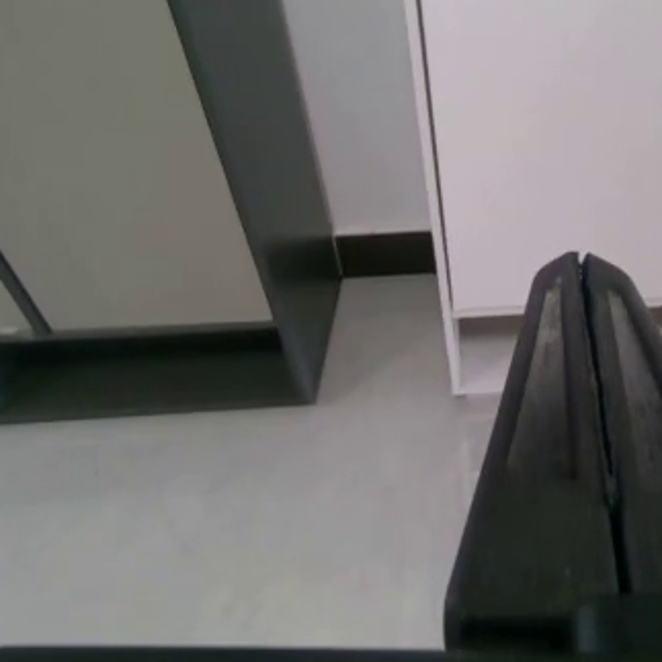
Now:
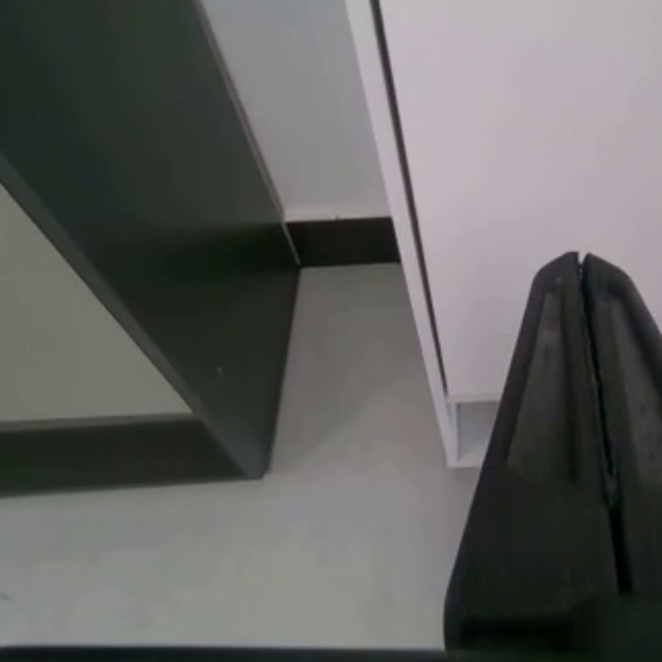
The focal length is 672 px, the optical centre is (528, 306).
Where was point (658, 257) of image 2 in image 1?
[586, 183]
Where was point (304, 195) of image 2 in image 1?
[351, 216]
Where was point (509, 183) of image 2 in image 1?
[488, 123]
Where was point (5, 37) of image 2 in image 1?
[212, 46]
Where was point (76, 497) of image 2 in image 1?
[171, 422]
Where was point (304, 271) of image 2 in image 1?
[345, 281]
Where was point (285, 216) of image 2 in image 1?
[335, 231]
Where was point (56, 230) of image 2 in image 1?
[222, 156]
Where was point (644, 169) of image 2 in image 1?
[567, 114]
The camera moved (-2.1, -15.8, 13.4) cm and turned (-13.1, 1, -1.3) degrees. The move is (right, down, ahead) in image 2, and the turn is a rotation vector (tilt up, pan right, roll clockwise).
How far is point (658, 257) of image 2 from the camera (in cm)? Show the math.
In image 1: (586, 183)
Lens distortion: small
Corrected for the turn = (586, 183) rotated by (13.1, -1, 1.3) degrees = (583, 16)
Parallax in y = 16 - 257 = -241 px
Pixels from centre = 16 - 306 = -290 px
Depth = (focal length * move down - pixels from centre * move ahead) / parallax = (672 * (-15.8) - (-290) * 13.4) / (-241) = (-10617.6 - (-3886)) / (-241) = -6731.6 / (-241) = 27.9 cm
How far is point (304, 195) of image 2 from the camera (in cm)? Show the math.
In image 1: (351, 216)
Lens distortion: small
Corrected for the turn = (351, 216) rotated by (13.1, -1, 1.3) degrees = (331, 46)
Parallax in y = 46 - 195 = -149 px
Pixels from centre = 46 - 306 = -260 px
Depth = (focal length * move down - pixels from centre * move ahead) / parallax = (672 * (-15.8) - (-260) * 13.4) / (-149) = (-10617.6 - (-3484)) / (-149) = -7133.6 / (-149) = 47.9 cm
